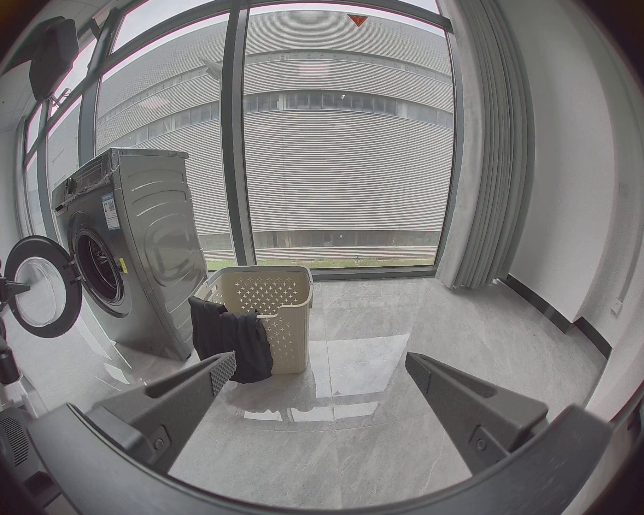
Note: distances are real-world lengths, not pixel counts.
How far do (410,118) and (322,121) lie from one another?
0.57 meters

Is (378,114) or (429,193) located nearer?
(378,114)

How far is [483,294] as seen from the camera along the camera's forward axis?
1.07 meters

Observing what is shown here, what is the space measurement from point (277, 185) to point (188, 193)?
0.54 metres

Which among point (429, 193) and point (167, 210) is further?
point (429, 193)

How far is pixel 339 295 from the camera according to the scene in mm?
1125

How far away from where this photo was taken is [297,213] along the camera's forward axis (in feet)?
3.84

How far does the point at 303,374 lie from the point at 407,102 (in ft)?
5.23

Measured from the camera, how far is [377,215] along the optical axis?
1.22 meters

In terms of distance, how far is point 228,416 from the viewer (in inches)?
17.29

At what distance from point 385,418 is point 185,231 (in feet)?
3.42

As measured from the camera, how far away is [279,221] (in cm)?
118.1

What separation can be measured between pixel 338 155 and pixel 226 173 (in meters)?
0.67

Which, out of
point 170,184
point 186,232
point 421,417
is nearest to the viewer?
point 421,417

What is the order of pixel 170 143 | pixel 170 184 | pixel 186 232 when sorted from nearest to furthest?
pixel 170 184 → pixel 186 232 → pixel 170 143

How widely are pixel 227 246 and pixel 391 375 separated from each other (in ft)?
4.01

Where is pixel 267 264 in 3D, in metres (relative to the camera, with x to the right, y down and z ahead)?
(-0.398, 0.047, 1.292)

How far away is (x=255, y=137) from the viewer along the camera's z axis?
0.95m

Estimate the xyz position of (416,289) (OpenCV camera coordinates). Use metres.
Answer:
(0.650, 0.219, 1.169)

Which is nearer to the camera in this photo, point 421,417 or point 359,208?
point 421,417

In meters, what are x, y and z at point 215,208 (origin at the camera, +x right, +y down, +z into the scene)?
(-0.690, -0.320, 1.064)

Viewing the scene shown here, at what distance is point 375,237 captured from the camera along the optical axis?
1.28 metres

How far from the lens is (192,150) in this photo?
0.89 m
